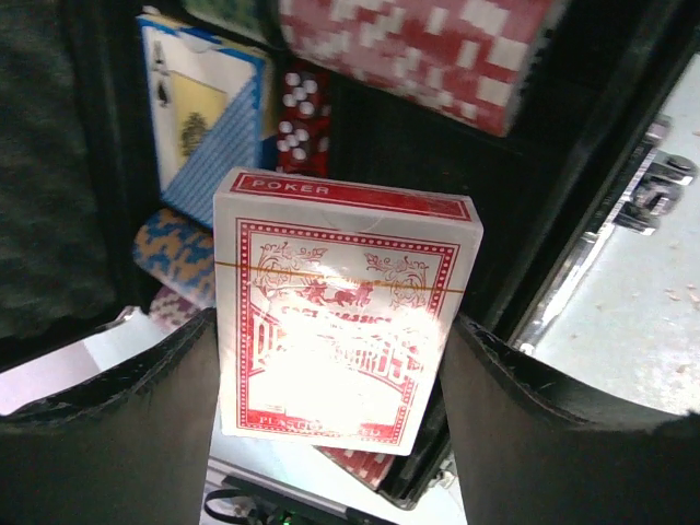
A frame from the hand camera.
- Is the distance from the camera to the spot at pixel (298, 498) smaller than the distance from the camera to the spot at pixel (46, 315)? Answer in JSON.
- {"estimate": false}
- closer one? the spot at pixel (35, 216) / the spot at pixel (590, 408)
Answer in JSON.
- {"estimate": "spot at pixel (590, 408)"}
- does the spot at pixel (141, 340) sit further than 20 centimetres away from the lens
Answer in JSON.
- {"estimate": true}
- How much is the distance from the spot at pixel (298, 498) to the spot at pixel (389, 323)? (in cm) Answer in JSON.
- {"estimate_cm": 33.0}
